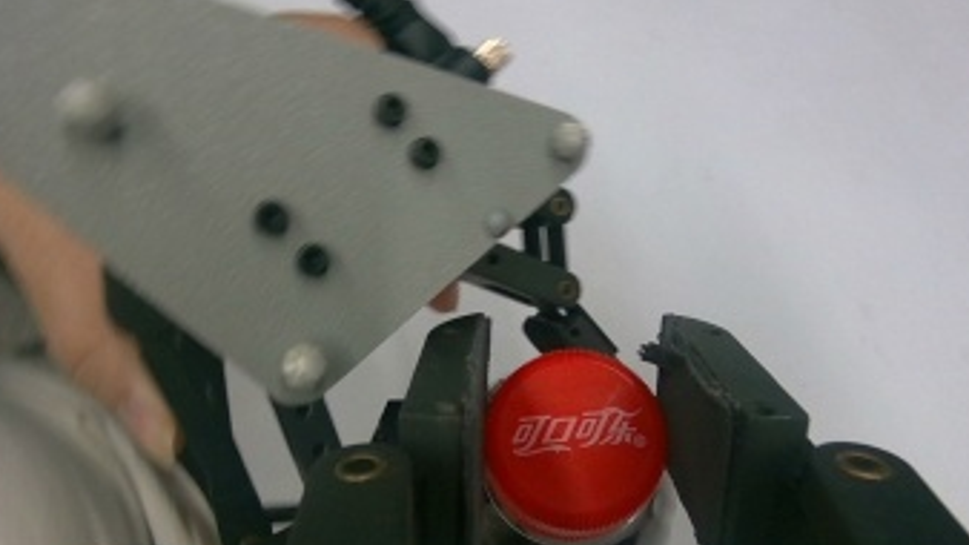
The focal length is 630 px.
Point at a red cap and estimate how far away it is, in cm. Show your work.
Pixel: (574, 428)
Opposite edges: (574, 351), (574, 537)
Size in the image = 537 - 351 = 186 px
Actual size ≈ 3.3 cm
Depth = focal length * actual size / size in the image = 630 * 3.3 / 186 = 11.2 cm
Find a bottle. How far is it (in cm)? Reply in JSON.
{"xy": [574, 520], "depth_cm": 10.8}
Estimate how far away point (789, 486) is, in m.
0.090
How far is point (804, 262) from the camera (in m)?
0.316
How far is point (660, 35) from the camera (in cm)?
36.4
